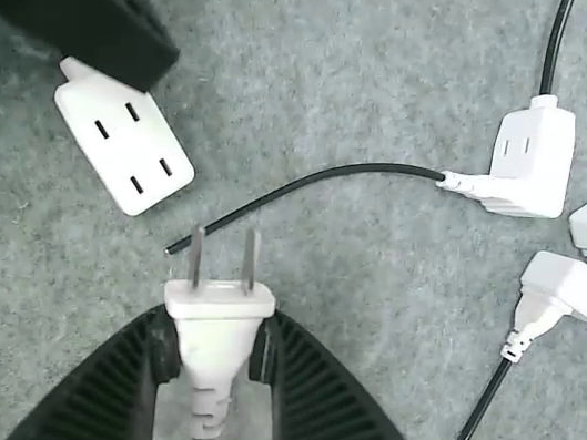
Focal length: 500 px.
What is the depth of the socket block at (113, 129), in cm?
17.0
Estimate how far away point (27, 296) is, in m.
0.19
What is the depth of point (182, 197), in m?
0.20
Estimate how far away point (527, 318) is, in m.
0.26
